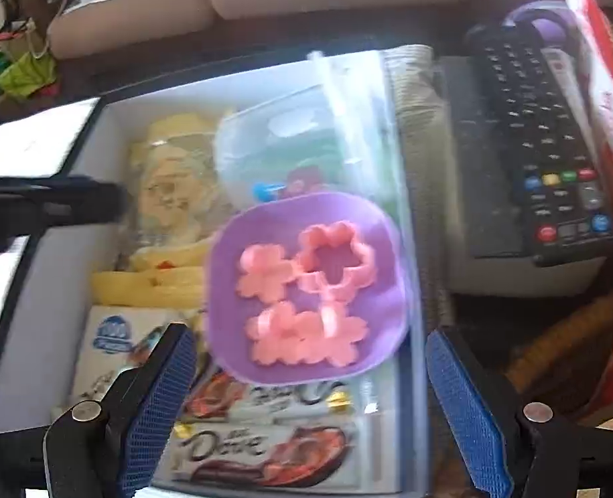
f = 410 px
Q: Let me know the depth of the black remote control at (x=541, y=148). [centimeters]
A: 20.0
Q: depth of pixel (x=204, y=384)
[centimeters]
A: 27.7
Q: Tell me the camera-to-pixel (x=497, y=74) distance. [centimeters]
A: 23.6
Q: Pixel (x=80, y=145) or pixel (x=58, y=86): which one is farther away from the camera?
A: pixel (x=58, y=86)
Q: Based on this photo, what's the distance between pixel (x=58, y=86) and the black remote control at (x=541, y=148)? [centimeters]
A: 155.3
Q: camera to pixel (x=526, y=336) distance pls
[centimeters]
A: 26.5
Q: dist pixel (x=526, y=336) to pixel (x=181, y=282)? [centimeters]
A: 26.6
